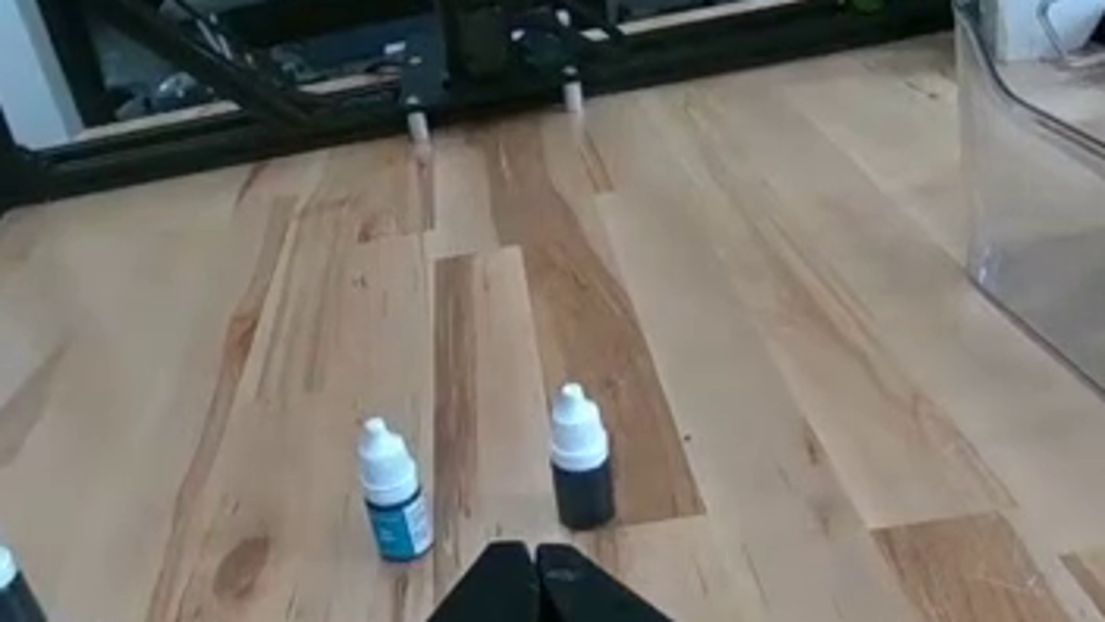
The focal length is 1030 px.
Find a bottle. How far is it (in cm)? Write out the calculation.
Pixel: (397, 501)
Opposite edges: (374, 417), (410, 561)
Size in pixels = √((410 - 374)² + (561 - 417)²) = 148 px
Actual size ≈ 4.9 cm
Distance from the camera = focal length × actual size / size in pixels = 1030 × 4.9 / 148 = 34.1 cm
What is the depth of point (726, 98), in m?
0.65
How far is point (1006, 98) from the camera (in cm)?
34.6
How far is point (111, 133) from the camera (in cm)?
78.5
